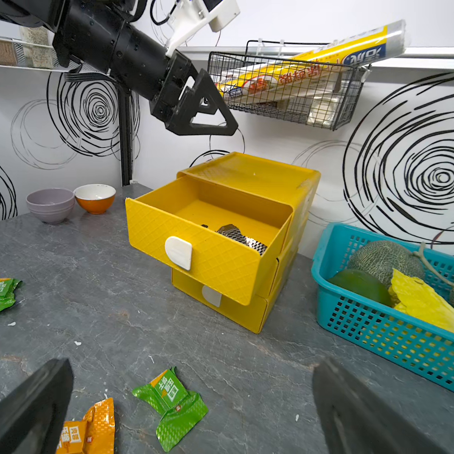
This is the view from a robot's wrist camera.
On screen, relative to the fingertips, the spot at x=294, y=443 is lower.
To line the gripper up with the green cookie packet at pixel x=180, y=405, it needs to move 16 millimeters left.
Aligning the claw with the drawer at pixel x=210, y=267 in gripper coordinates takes 19 millimeters right and 78 millimeters down.
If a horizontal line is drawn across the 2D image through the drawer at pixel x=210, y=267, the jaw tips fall below it.
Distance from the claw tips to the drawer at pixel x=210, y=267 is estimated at 190 millimeters.
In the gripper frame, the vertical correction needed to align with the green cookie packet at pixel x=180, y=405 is 238 millimeters down.
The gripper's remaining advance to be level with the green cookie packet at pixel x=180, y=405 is 125 millimeters.
